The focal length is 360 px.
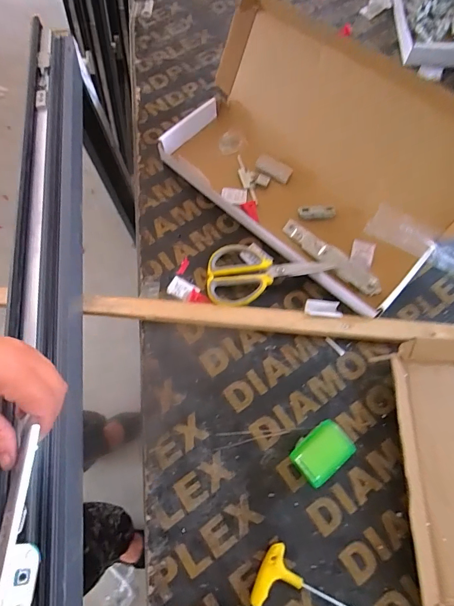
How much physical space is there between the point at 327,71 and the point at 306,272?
273 mm

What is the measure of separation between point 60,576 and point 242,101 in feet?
2.16

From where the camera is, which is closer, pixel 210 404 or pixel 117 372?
pixel 210 404

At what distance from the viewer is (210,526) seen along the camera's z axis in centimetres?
39.5

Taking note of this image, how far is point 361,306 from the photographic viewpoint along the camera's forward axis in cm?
46.9

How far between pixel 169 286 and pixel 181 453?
211 millimetres

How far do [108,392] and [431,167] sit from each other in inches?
46.47

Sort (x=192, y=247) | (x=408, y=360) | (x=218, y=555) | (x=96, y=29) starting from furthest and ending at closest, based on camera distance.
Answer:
1. (x=96, y=29)
2. (x=192, y=247)
3. (x=408, y=360)
4. (x=218, y=555)

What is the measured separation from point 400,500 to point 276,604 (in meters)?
0.17

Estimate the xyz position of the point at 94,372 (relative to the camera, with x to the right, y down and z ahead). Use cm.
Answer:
(-48.9, 25.5, 133.9)

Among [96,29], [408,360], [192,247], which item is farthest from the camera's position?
[96,29]

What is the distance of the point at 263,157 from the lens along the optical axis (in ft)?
1.82

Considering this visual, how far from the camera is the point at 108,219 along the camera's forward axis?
152.7cm

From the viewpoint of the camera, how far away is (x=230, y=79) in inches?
22.92

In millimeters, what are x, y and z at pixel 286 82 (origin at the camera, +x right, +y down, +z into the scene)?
(88, -328, 538)

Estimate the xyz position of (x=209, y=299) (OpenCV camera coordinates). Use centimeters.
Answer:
(-2.4, -0.5, 49.1)

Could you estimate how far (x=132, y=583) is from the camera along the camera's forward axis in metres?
1.06

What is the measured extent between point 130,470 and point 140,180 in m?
0.94

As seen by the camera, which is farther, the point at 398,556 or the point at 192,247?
the point at 192,247

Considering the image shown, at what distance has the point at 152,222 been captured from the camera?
0.54m

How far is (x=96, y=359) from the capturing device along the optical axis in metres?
1.36

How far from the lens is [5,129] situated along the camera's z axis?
5.554ft

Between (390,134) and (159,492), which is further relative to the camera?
(390,134)
